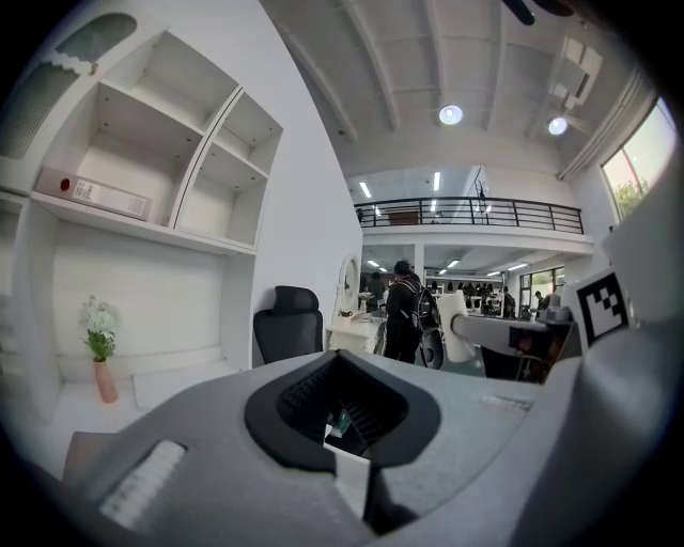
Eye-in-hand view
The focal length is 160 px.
Question: I want to know how far the chair seen at (285, 319) is from the camera. [m] Return JSON.
Answer: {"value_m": 0.92}

Question: How far is point (307, 219) away from the person seen at (404, 315)? [m] Return JSON.
Answer: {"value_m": 1.34}

Question: Could you estimate how far the person seen at (404, 315) is from the camera? [m] Return JSON.
Answer: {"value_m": 1.60}

Question: Pick the nearer of point (290, 250) and point (332, 220). Return JSON.
Answer: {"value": "point (290, 250)"}

Question: Depth reading at point (467, 338)? [m] Return JSON.
Answer: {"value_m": 0.14}

Question: I want to know how far point (307, 219) is from the camera. [m] Return JSON.
Answer: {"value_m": 1.23}

Question: What's nearer the camera in this picture, point (484, 288) or point (376, 263)? Return JSON.
Answer: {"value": "point (484, 288)"}

